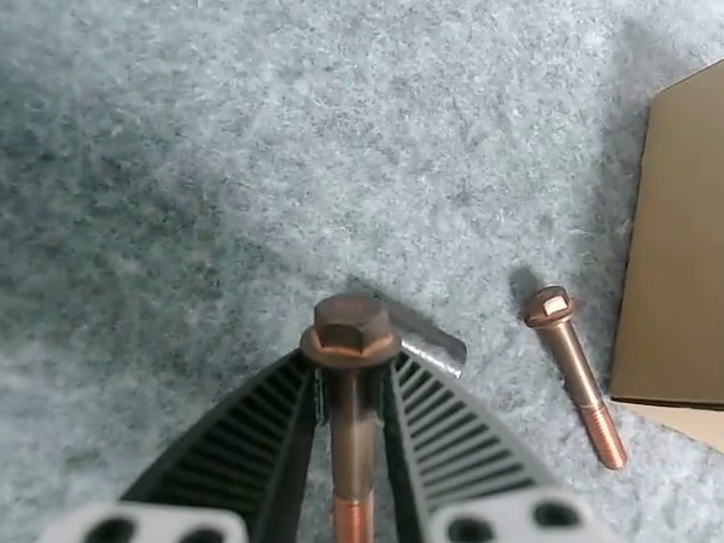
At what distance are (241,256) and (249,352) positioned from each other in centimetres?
2.9

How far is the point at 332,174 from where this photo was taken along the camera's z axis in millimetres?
183

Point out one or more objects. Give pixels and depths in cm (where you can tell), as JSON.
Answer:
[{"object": "box wall", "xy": [698, 246]}, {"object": "loose bolt", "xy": [576, 375], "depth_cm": 20.3}, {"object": "copper bolt", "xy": [345, 343], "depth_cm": 10.7}, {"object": "dark sleeve", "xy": [431, 345], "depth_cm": 17.5}]

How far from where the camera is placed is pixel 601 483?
8.38 inches

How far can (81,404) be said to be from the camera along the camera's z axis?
0.458 feet

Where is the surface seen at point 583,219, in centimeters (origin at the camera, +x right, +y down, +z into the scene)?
(9.6, -2.3, 23.5)

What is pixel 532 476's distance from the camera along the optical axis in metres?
0.08

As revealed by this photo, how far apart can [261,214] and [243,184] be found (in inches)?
0.42

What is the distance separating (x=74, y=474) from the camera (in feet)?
0.45

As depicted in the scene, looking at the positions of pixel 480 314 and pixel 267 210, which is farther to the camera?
pixel 480 314

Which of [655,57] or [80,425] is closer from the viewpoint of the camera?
[80,425]

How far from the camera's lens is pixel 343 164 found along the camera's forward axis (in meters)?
0.19

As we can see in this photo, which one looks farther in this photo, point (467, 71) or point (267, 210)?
point (467, 71)

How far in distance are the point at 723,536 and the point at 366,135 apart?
235 mm

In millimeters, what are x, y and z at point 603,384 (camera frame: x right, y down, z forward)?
(99, 46, 222)

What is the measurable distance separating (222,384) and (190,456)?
2.67 inches

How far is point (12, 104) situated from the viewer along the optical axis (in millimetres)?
145

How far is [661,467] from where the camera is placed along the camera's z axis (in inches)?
9.02
